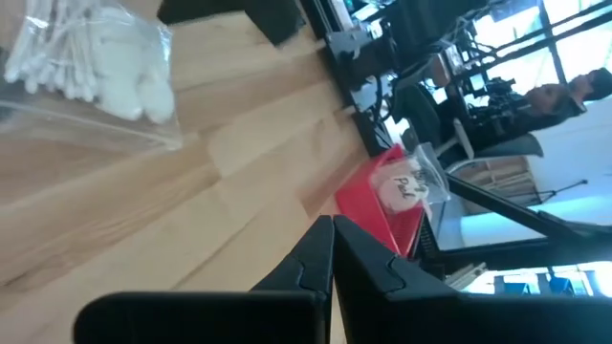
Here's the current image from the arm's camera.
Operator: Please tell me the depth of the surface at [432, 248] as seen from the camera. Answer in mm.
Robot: 521mm
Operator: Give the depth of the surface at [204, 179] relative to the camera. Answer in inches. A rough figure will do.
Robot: 10in
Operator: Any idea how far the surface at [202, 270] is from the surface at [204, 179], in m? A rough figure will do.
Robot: 0.07m
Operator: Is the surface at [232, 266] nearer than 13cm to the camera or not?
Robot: no
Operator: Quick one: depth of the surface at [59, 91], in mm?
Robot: 180mm
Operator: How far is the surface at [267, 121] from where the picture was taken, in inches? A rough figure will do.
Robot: 13in
